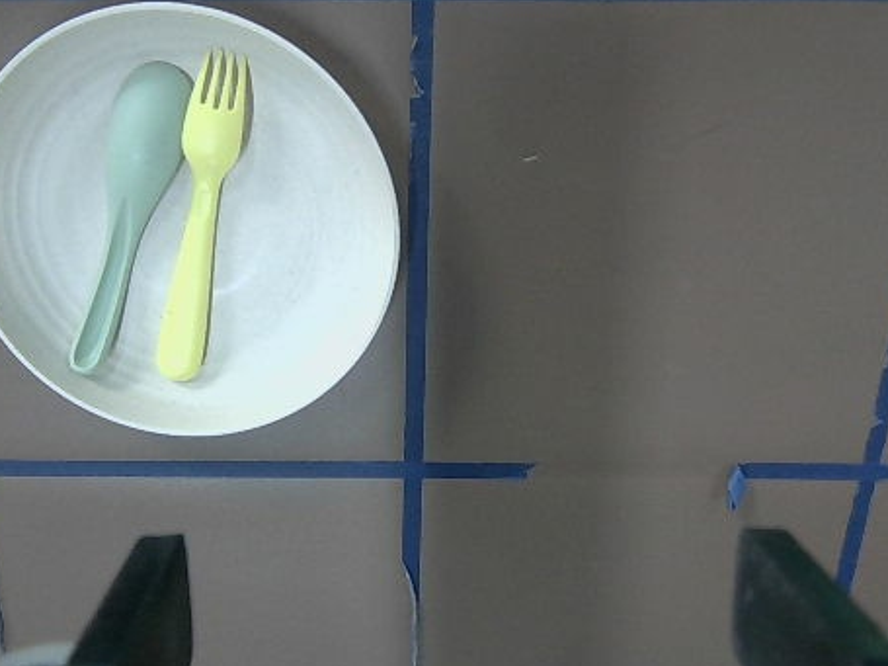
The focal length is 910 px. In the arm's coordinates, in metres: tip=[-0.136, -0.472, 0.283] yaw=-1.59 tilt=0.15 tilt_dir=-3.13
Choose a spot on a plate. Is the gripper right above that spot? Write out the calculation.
Plate: pixel (303, 256)
Going straight down, the gripper lands at: (428, 202)
Error right in the picture ≈ -0.060 m
Error up in the picture ≈ -0.023 m
Picture right, in the arm's axes = (cos(yaw), sin(yaw)) = (cos(-1.59), sin(-1.59)) = (-0.019, -1.000)
Picture up, in the arm's axes = (-sin(yaw), cos(yaw)) = (1.000, -0.019)
Move = error right × picture right + error up × picture up = -0.060 × (-0.019, -1.000) + (-0.023) × (1.000, -0.019) = (-0.022, 0.060) m
Goal = tip + move = (-0.136, -0.472) + (-0.022, 0.060) = (-0.158, -0.412) m
Distance to move = √((-0.022)² + 0.060²) = 0.064 m
Lined up (within 0.02 m)? 0.064 ≥ 0.02, so no
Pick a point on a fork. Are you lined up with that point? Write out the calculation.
Fork: pixel (200, 237)
Going straight down, the gripper lands at: (428, 202)
Error right in the picture ≈ -0.105 m
Error up in the picture ≈ -0.011 m
Picture right, in the arm's axes = (cos(yaw), sin(yaw)) = (cos(-1.59), sin(-1.59)) = (-0.019, -1.000)
Picture up, in the arm's axes = (-sin(yaw), cos(yaw)) = (1.000, -0.019)
Move = error right × picture right + error up × picture up = -0.105 × (-0.019, -1.000) + (-0.011) × (1.000, -0.019) = (-0.009, 0.105) m
Goal = tip + move = (-0.136, -0.472) + (-0.009, 0.105) = (-0.145, -0.367) m
Distance to move = √((-0.009)² + 0.105²) = 0.105 m
Lined up (within 0.02 m)? 0.105 ≥ 0.02, so no
